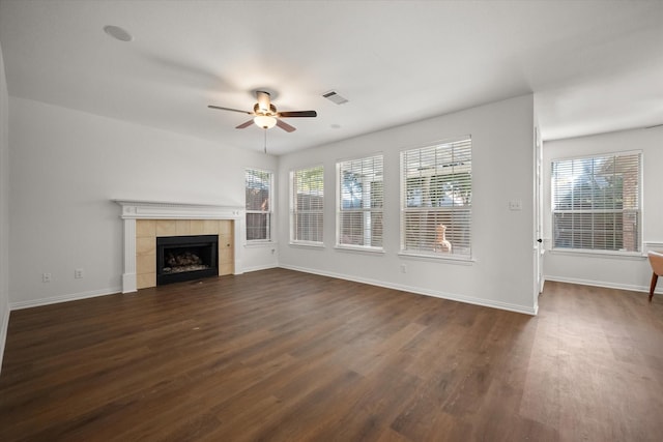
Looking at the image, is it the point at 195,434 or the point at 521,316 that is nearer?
the point at 195,434

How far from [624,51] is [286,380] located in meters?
4.25

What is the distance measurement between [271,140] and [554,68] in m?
4.51

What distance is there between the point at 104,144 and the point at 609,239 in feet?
29.0

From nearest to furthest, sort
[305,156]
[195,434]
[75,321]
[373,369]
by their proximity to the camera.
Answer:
1. [195,434]
2. [373,369]
3. [75,321]
4. [305,156]

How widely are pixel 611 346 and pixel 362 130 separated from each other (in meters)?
4.33

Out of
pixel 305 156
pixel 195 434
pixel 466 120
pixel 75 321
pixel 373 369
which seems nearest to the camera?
pixel 195 434

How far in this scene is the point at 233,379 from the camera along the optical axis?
6.83ft

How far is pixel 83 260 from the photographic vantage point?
4.21 m

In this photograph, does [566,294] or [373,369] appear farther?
[566,294]

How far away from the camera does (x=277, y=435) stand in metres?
1.54

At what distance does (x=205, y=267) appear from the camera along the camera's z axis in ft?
18.8

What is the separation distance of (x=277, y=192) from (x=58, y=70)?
14.3 ft

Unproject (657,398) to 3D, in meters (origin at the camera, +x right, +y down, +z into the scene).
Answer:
(2.24, 1.22, 1.88)

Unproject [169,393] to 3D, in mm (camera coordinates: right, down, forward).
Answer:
(-1129, 1205, 1901)

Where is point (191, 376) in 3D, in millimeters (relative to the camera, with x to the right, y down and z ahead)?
(-1088, 1205, 2117)

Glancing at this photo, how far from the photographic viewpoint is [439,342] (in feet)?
8.91

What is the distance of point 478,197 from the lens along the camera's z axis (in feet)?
12.9

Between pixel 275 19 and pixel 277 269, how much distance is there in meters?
5.24

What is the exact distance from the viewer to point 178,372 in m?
2.17

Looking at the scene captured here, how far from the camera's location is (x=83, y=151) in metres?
4.24

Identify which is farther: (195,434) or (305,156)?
(305,156)

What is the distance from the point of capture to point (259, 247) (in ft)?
21.6
